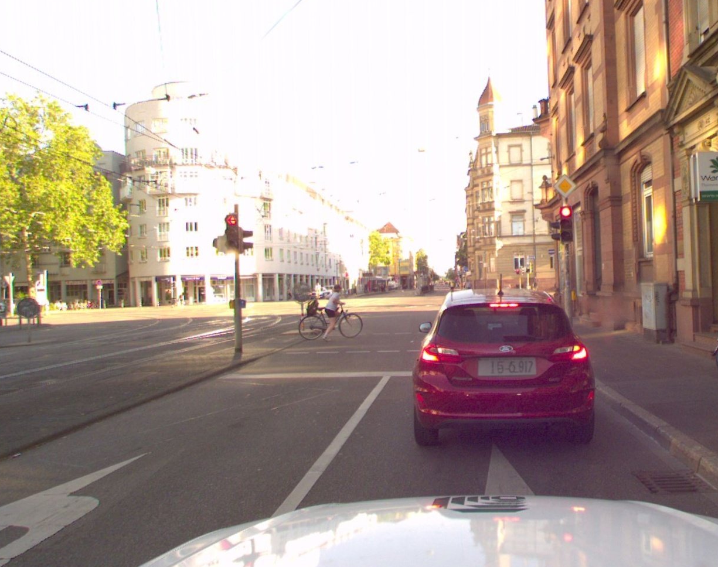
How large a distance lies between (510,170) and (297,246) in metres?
33.7

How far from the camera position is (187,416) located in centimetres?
722

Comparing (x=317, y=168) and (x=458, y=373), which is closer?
(x=458, y=373)

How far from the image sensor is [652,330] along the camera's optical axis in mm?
11133

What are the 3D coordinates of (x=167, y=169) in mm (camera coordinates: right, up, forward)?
(-20214, 12425, 68145)

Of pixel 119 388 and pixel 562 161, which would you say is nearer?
pixel 119 388

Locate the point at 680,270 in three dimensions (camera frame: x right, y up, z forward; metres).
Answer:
(6.50, 0.25, 10.48)

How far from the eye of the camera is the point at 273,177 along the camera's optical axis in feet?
240

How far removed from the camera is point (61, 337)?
22.2 meters

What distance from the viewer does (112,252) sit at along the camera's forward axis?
3046 inches

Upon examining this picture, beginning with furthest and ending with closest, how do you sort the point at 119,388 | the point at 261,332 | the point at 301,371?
1. the point at 261,332
2. the point at 301,371
3. the point at 119,388

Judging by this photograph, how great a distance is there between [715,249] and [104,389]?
10491 mm

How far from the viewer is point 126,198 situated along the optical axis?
71.8 m

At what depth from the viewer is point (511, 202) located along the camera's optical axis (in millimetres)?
61183

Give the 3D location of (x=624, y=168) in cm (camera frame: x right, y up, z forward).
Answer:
(689, 295, 1367)

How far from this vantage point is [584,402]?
482cm

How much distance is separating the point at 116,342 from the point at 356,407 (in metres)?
13.1

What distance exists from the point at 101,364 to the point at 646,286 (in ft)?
36.9

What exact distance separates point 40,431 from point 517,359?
4926 millimetres

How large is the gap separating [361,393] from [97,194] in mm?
66329

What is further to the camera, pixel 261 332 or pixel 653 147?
pixel 261 332

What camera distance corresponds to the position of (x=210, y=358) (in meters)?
12.3

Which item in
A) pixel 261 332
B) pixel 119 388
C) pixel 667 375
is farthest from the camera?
pixel 261 332
